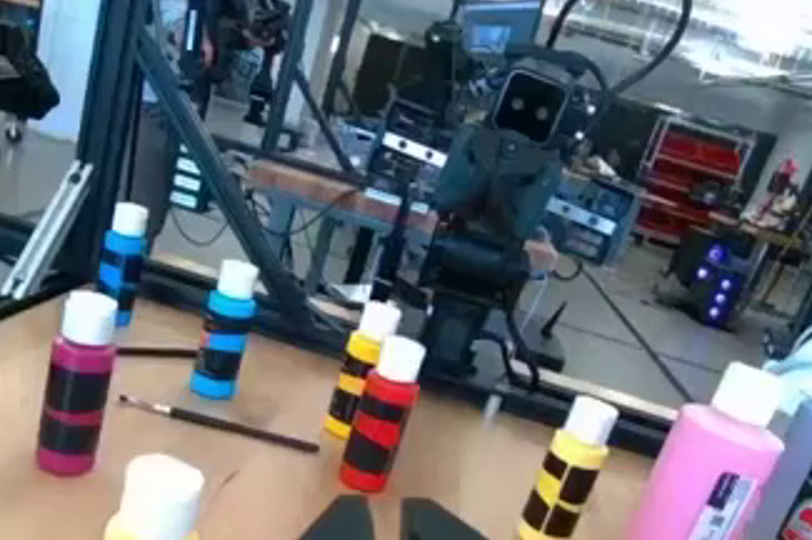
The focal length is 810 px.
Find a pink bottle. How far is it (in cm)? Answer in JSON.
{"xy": [723, 448], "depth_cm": 37.9}
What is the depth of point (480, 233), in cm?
69.9
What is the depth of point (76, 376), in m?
0.43
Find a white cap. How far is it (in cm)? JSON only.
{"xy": [161, 496], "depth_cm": 27.6}
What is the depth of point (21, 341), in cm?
61.4
